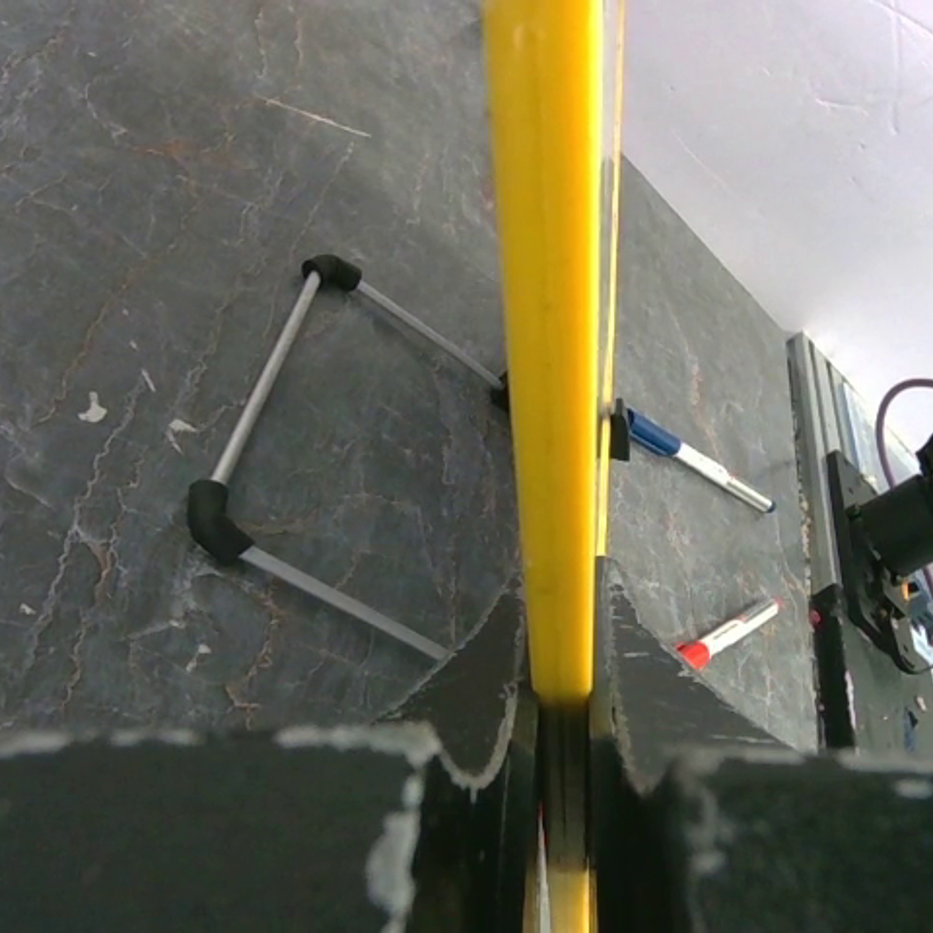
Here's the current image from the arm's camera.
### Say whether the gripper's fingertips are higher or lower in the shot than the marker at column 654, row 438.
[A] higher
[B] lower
[B] lower

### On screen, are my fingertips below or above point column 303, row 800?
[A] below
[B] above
[B] above

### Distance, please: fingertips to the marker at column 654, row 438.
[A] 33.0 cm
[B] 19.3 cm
[A] 33.0 cm

